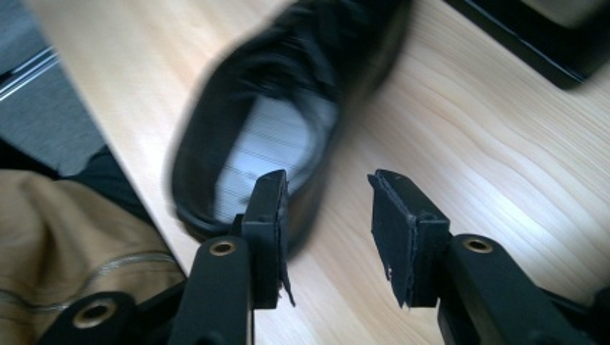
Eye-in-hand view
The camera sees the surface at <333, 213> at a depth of 22.9 centimeters.
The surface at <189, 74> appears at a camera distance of 28.1 centimeters.
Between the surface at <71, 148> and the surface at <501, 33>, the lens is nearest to the surface at <501, 33>.
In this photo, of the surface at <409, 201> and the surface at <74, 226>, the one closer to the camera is the surface at <409, 201>.
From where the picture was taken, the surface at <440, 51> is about 25.2 centimeters away.
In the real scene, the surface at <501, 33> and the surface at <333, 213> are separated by 19.3 centimeters, point to point.
